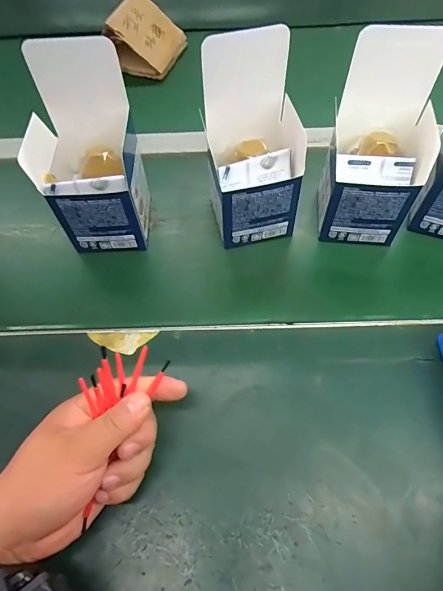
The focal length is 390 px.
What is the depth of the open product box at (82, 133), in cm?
40.3
